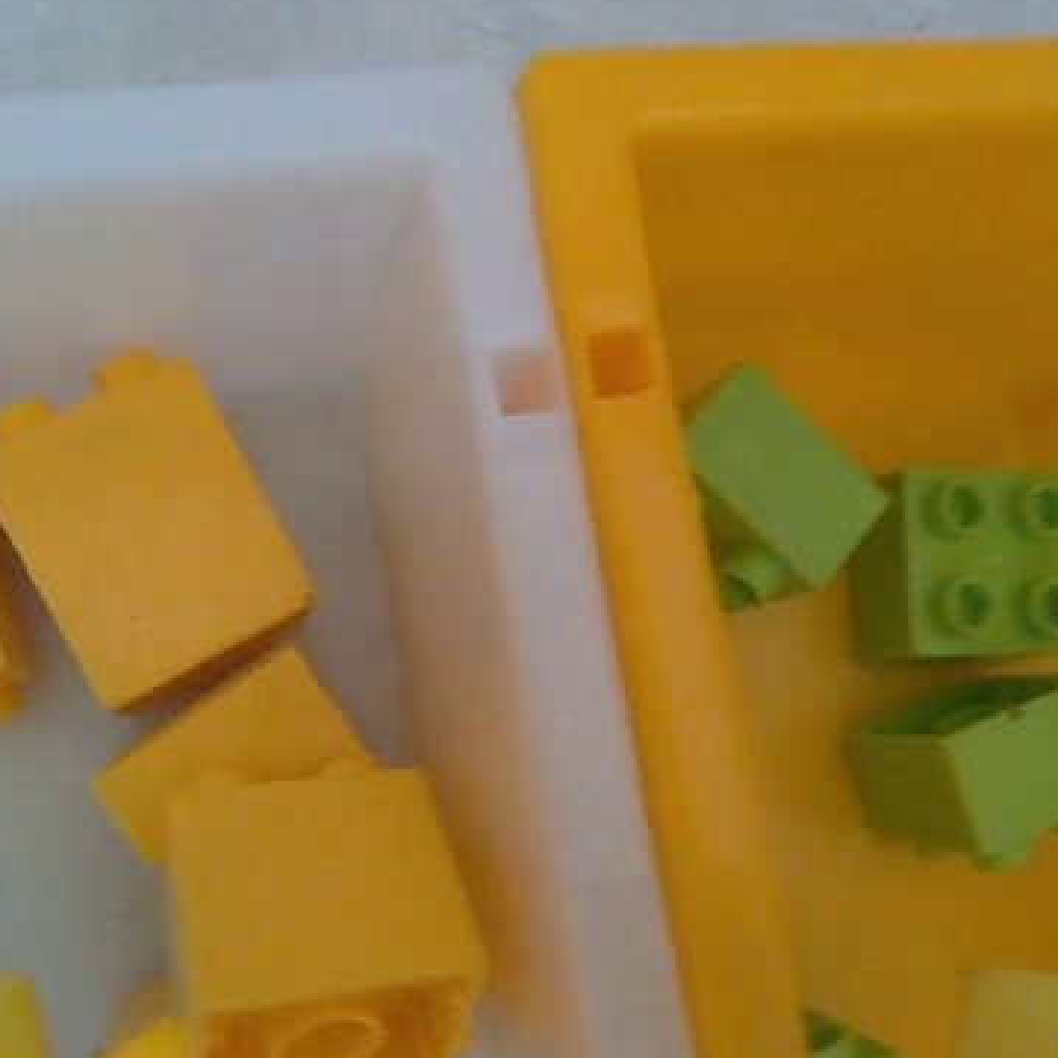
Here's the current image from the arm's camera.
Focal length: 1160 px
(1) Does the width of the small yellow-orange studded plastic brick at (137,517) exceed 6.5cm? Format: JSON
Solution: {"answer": false}
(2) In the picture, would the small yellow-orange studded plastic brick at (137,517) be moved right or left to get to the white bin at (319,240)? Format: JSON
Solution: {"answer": "right"}
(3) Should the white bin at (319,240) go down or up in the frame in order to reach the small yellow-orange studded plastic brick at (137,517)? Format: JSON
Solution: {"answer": "down"}
